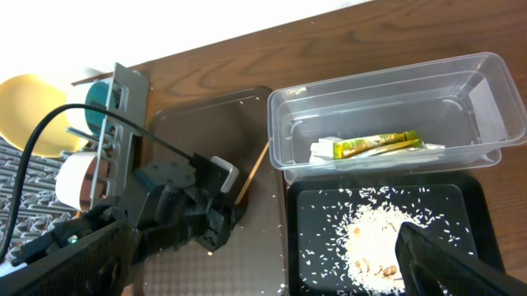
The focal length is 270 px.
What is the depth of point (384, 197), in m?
0.42
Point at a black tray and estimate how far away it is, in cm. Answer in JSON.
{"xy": [456, 186], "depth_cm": 39.3}
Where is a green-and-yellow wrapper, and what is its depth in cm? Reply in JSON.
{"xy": [348, 148], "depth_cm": 42.8}
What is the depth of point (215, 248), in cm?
38.9
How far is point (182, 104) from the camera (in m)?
0.61
